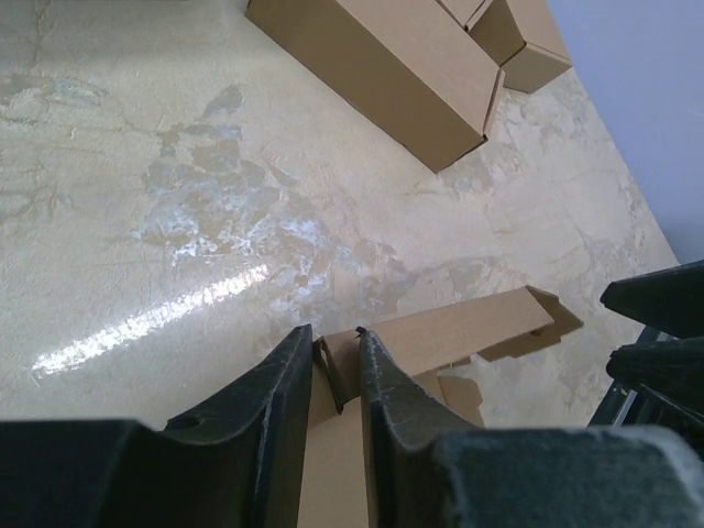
the surface at 189,48 distance from lens: 249 millimetres.
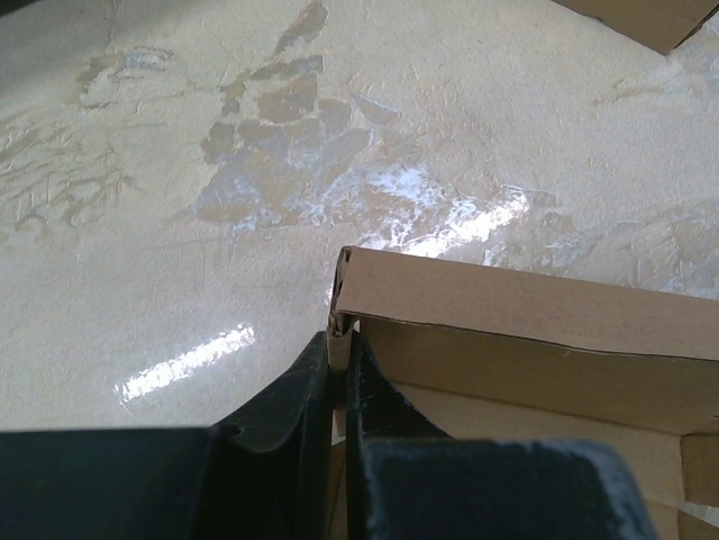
the surface at 466,128 distance from lens: 194 millimetres.
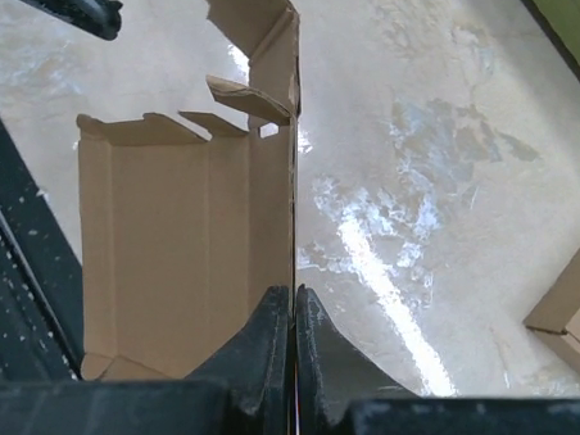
the surface at 37,281 distance from lens: 371 millimetres.
